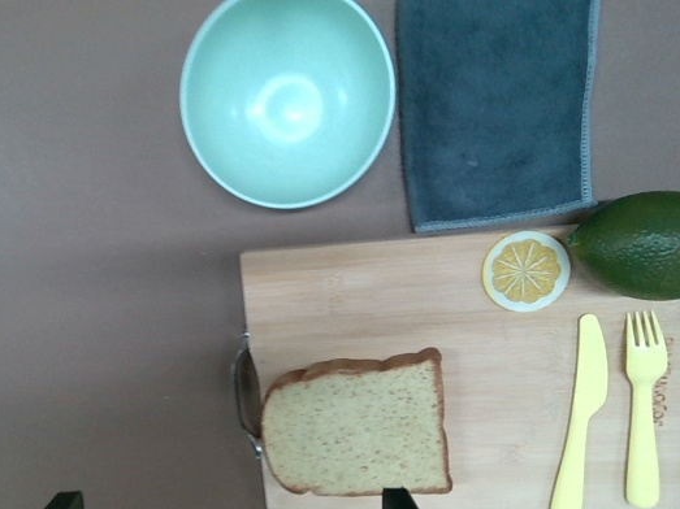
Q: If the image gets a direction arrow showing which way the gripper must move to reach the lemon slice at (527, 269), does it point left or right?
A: right
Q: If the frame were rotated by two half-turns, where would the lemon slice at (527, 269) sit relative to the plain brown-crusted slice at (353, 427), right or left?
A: right
